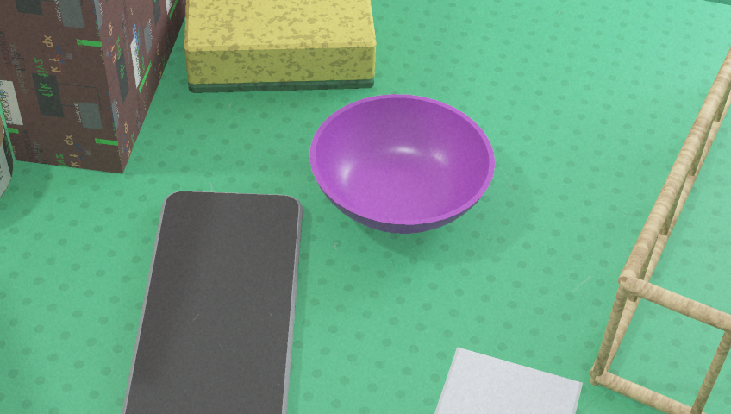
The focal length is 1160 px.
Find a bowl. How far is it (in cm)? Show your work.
Position in the image: (402, 162)
Opposite edges: (310, 163), (494, 163)
Span in the image = 494 - 310 = 184 px
Actual span ~ 9.6 cm
Distance = focal length * actual span / span in the image = 1160 * 9.6 / 184 = 60.5 cm
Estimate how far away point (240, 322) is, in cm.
56.1
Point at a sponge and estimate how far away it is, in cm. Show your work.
Position in the image: (278, 45)
Opposite edges: (184, 46), (375, 46)
Span in the image = 375 - 184 = 191 px
Actual span ~ 10.9 cm
Distance = focal length * actual span / span in the image = 1160 * 10.9 / 191 = 66.2 cm
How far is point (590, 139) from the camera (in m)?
0.67
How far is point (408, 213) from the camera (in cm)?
61.9
